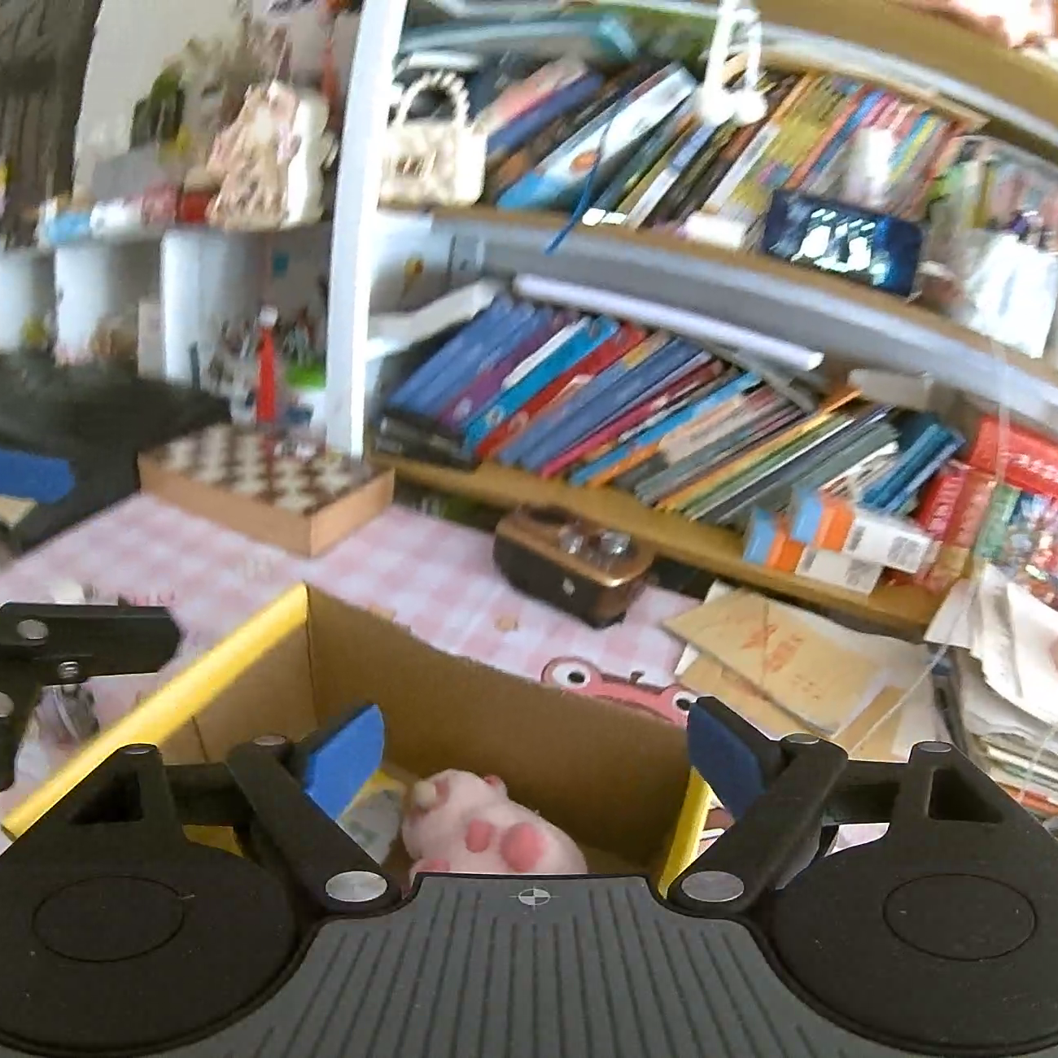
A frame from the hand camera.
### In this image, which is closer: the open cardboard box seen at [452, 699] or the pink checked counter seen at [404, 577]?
open cardboard box

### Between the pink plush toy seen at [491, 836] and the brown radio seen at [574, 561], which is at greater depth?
brown radio

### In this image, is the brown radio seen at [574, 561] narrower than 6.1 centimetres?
no

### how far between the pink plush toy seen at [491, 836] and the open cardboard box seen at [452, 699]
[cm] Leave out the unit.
7.8

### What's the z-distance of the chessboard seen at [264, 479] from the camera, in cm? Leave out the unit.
57.4

